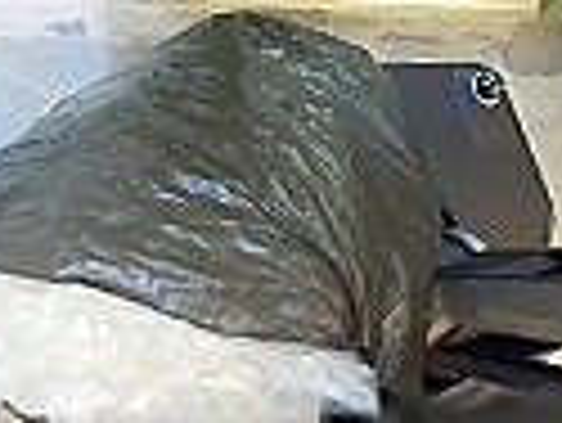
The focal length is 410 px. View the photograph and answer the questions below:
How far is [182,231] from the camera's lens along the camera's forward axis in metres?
0.137

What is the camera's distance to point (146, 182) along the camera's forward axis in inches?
5.88

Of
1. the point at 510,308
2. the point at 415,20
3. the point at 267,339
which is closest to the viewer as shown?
the point at 267,339

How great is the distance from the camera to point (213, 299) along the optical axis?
0.125m

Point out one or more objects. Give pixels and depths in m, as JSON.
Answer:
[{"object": "dark trash bag", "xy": [218, 191], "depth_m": 0.149}]

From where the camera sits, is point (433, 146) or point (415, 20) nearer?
point (433, 146)

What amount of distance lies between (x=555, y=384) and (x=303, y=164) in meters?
0.212

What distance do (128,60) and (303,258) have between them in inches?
28.23

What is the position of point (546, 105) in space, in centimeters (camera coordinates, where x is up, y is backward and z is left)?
(29.2, -112.9, -73.1)

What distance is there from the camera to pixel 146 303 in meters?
0.125

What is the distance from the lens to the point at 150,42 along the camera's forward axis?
29.47 inches

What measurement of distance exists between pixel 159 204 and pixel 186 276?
3.0cm

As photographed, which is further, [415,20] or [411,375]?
[415,20]

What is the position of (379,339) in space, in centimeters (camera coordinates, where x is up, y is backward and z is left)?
(-4.5, -14.3, -3.5)

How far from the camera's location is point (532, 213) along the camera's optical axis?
23.67 inches

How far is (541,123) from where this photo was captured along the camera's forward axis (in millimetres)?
1110

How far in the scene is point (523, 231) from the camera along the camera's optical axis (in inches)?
23.10

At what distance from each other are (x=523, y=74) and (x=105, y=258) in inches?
50.42
